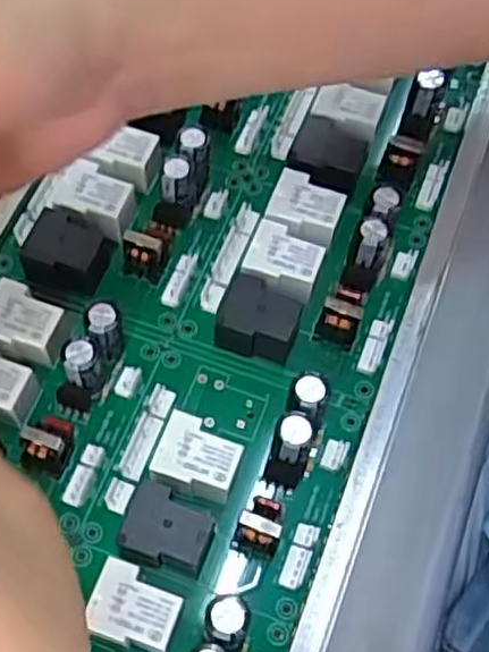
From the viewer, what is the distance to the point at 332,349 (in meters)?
0.33

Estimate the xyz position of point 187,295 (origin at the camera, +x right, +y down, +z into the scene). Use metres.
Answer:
(-0.026, -0.012, 0.340)

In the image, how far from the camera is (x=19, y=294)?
1.030 ft

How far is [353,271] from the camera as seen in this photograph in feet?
1.11

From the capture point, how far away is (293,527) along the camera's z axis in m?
0.29

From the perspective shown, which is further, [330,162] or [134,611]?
[330,162]

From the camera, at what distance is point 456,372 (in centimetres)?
31.4

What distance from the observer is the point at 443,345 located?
321 mm

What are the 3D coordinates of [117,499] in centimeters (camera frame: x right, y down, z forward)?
(-5.1, 6.9, 28.8)

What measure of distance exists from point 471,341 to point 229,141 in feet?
0.50

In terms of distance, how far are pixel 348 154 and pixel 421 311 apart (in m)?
0.08

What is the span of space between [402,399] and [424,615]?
0.284 feet

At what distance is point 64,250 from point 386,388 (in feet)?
0.49

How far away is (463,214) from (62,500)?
0.710 feet

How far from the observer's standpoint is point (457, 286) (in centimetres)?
33.4

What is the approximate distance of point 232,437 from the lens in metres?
0.31

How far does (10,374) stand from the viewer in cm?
29.4

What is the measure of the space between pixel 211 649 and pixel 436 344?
15.7cm

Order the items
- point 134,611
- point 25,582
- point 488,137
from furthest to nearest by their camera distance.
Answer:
point 488,137 > point 134,611 > point 25,582

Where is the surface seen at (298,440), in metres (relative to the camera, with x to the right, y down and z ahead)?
(0.020, 0.044, 0.281)

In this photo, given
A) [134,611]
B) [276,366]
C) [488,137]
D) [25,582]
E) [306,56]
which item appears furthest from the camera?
[488,137]

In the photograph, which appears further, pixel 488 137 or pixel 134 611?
pixel 488 137

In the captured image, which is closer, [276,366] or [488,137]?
[276,366]
